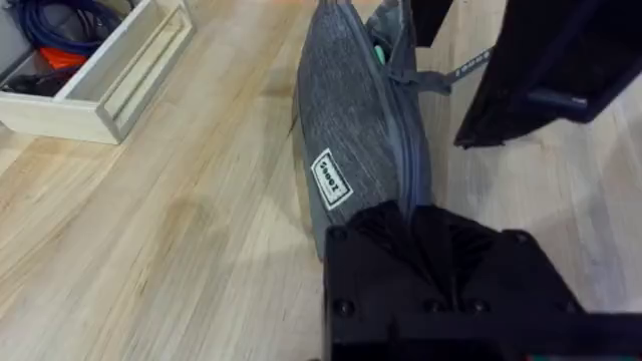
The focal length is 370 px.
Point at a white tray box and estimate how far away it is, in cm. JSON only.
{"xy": [101, 80], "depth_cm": 33.4}
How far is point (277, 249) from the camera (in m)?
0.258
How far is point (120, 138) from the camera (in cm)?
32.4
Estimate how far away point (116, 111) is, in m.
0.324
